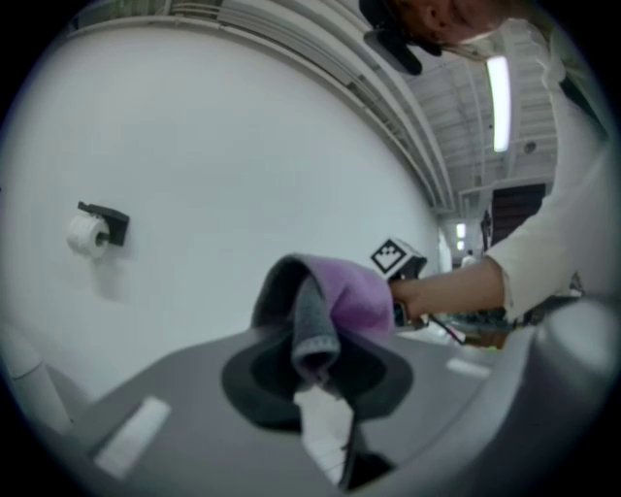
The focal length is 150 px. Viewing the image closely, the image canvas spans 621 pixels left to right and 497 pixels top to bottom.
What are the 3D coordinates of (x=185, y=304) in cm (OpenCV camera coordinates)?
(-41.5, 18.3, 37.8)

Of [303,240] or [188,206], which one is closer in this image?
[188,206]

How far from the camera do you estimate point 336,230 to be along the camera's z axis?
78.3 centimetres

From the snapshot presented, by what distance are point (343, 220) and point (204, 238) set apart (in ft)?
2.23

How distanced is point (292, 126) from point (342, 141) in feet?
1.31

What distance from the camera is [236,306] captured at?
1.568 feet

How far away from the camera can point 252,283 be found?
1.702 feet

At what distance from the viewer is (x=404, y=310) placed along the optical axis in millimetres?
207

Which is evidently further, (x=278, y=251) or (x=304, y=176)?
(x=304, y=176)

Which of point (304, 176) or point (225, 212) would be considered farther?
point (304, 176)

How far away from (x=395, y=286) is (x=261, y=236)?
48.2cm

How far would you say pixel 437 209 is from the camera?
2.41 m

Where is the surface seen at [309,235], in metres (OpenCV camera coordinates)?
(-0.012, -0.063, 0.678)

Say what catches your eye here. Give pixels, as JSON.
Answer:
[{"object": "cloth", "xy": [340, 297]}]

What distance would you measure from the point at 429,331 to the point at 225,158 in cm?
213.6

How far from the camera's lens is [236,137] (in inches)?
18.96

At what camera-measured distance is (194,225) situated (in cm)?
40.9

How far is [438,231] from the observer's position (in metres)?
2.88
